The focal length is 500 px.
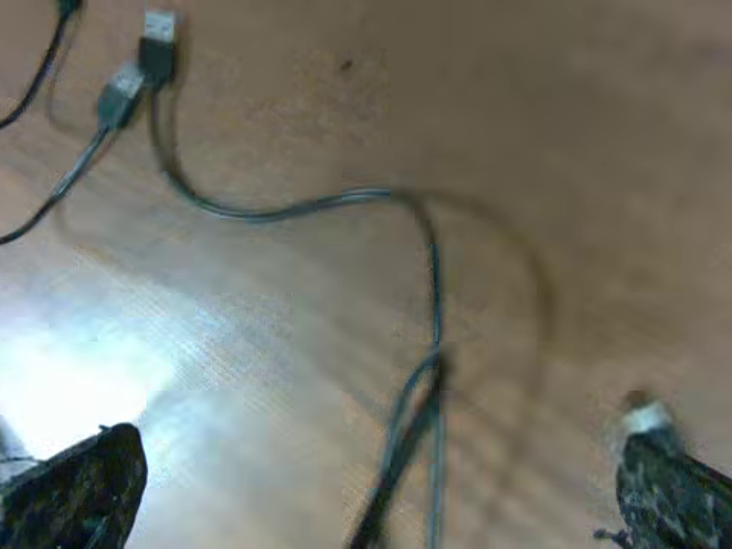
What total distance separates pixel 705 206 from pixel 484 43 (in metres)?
0.093

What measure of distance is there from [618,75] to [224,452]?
196mm

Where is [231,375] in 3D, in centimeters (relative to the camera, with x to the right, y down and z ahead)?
(-5.3, 4.0, 19.8)

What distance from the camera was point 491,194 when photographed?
168 millimetres

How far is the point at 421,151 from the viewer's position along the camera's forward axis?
18.0cm

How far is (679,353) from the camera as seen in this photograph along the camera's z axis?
0.141m

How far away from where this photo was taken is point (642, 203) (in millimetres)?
150

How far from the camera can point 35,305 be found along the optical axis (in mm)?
246

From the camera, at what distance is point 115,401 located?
21.9 centimetres

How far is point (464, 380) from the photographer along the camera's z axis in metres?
0.163

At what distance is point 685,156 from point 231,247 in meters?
0.167

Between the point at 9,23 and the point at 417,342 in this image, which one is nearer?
the point at 417,342

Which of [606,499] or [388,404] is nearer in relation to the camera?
[606,499]

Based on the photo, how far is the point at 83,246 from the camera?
0.239 m

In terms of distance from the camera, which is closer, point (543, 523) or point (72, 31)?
point (543, 523)

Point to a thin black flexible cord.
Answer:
[433,290]

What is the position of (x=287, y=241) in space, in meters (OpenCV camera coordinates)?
(-0.030, -0.013, 0.196)
